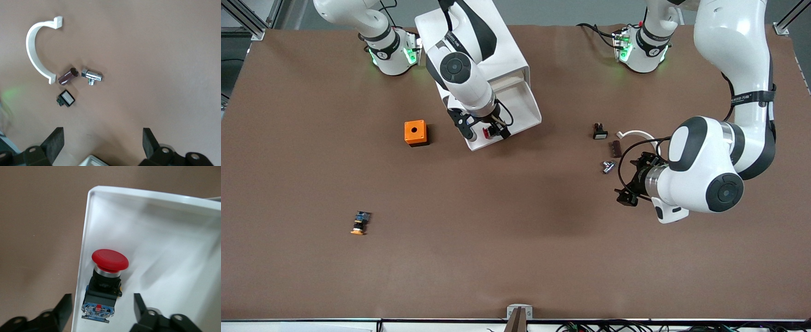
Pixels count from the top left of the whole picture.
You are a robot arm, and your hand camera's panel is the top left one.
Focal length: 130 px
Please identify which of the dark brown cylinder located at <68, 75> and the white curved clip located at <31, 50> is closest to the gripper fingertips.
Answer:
the dark brown cylinder
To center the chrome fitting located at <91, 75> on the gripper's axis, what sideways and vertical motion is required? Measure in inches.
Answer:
1.7 inches to the left, 2.7 inches up
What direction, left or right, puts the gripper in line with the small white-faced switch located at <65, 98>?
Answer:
left
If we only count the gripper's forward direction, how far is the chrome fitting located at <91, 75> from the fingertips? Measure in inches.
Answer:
approximately 8.3 inches
